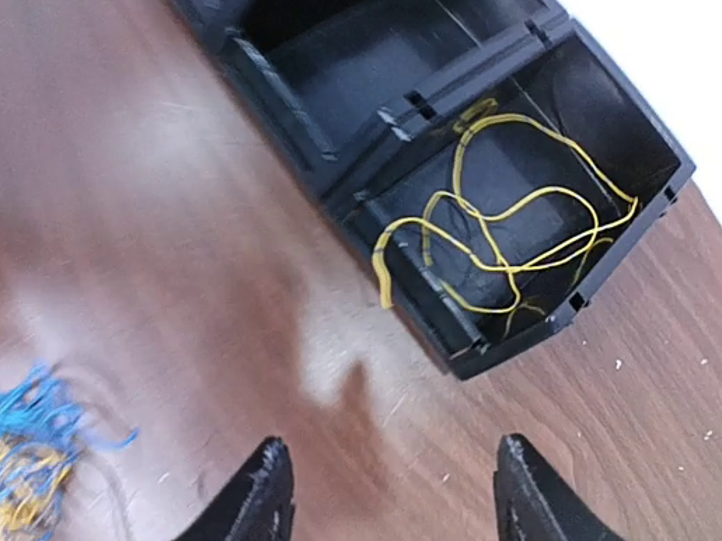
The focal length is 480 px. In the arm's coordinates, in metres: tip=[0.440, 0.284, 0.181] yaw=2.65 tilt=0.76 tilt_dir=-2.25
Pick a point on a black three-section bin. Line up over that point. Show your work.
Black three-section bin: pixel (369, 21)
Going straight down, the gripper lands at: (341, 401)
Error right in the image ≈ 0.014 m
Error up in the image ≈ 0.249 m
Image right, in the arm's axes = (cos(yaw), sin(yaw)) = (cos(2.65), sin(2.65)) = (-0.882, 0.472)
Image up, in the arm's axes = (-sin(yaw), cos(yaw)) = (-0.472, -0.882)
Move = error right * image right + error up * image up = 0.014 * (-0.882, 0.472) + 0.249 * (-0.472, -0.882) = (-0.130, -0.213) m
Target = tip + move = (0.440, 0.284) + (-0.130, -0.213) = (0.310, 0.071) m
Length of the move = sqrt((-0.130)^2 + (-0.213)^2) = 0.250 m
Lined up before the move (within 0.02 m)? 0.250 >= 0.02, so no
